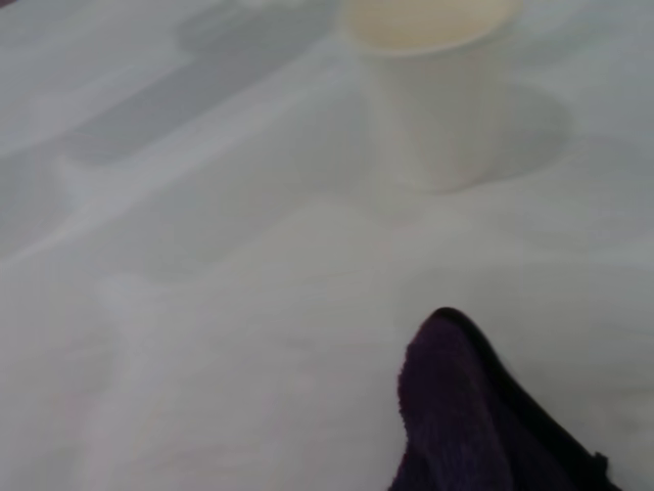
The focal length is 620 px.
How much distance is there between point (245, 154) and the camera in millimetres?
318

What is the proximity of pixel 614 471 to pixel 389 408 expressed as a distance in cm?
7.0

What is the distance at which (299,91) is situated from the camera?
34.4cm

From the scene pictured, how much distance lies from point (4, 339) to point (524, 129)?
0.248 m

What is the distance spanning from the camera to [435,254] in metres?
0.251

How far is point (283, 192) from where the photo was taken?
0.294 meters

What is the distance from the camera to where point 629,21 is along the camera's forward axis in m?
0.321

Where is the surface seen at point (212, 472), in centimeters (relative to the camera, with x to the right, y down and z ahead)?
(-4.1, 7.6, 20.9)

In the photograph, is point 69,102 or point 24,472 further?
point 69,102

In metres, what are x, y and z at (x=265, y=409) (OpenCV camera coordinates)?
(-0.024, 0.058, 0.221)

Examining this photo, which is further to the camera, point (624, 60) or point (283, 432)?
point (624, 60)

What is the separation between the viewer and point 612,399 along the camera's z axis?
0.651 feet

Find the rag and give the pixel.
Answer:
(459, 409)

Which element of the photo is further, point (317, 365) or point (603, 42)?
point (603, 42)

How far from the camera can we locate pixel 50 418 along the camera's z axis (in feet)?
0.776

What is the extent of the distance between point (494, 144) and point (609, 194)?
5.3 cm

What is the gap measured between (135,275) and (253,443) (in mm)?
104

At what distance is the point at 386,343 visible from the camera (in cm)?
22.9
